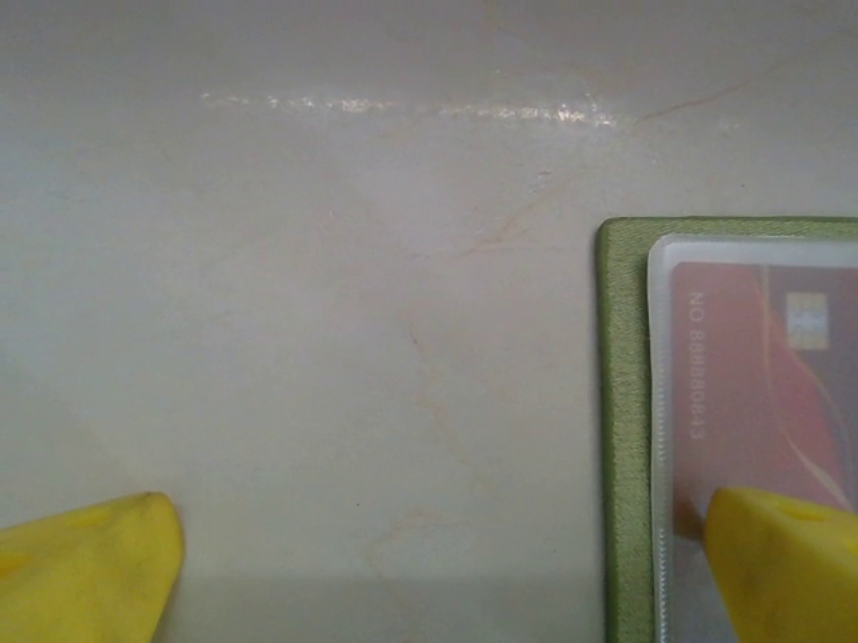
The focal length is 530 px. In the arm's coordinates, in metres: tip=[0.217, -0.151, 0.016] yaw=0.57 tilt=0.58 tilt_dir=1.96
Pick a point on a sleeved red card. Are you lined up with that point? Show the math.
Sleeved red card: pixel (764, 389)
Where the gripper would land: (435, 510)
Offset right in the picture ≈ 0.063 m
Offset up in the picture ≈ 0.022 m
Picture right, in the arm's axes = (cos(yaw), sin(yaw)) = (cos(0.57), sin(0.57)) = (0.842, 0.540)
Picture up, in the arm's axes = (-sin(yaw), cos(yaw)) = (-0.540, 0.842)
Move = offset right × picture right + offset up × picture up = 0.063 × (0.842, 0.540) + 0.022 × (-0.540, 0.842) = (0.041, 0.053) m
Goal = tip + move = (0.217, -0.151) + (0.041, 0.053) = (0.258, -0.098) m
Length of the move = √(0.041² + 0.053²) = 0.067 m
Lined up (within 0.02 m)? 0.067 ≥ 0.02, so no
